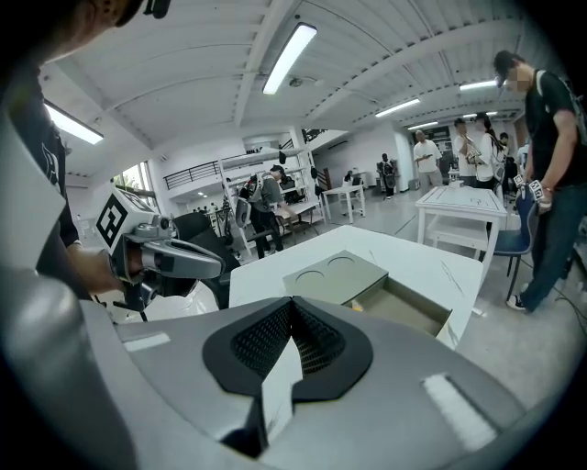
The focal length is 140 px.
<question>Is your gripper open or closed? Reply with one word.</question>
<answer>Closed</answer>
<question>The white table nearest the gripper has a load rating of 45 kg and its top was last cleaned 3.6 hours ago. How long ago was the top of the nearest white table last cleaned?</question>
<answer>It was last cleaned 3.6 hours ago.</answer>
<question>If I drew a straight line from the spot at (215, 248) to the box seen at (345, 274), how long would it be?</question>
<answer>1.01 m</answer>
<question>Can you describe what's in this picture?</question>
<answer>A wide-angle view of a bright workshop-like room shows a gripper in front of a white table with an open cardboard-like box on it, a person holding a similar device on the left, and several people standing or working among other tables.</answer>
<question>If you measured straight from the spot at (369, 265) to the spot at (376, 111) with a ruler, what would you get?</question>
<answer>5.21 m</answer>
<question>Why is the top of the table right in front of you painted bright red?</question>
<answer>The top of the table in front of you isn't red; it's white.</answer>
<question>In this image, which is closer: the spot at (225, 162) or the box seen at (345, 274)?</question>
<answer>The box seen at (345, 274)</answer>
